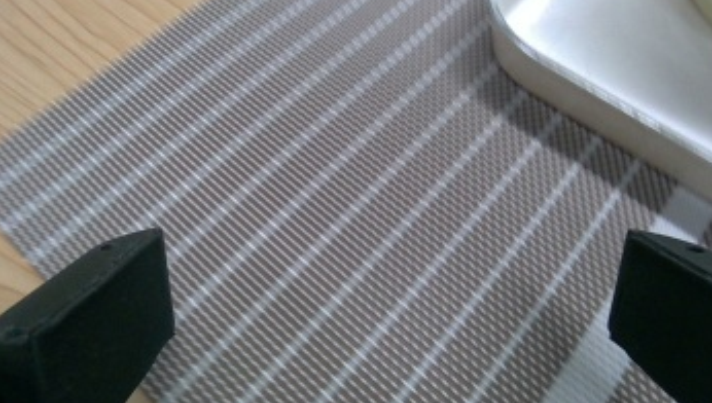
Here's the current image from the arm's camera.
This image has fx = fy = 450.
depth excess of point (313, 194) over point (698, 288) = 2 in.
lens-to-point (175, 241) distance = 4 in.
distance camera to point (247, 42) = 6 in.
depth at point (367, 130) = 5 in.
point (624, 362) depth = 4 in.
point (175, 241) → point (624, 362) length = 4 in.
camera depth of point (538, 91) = 5 in.
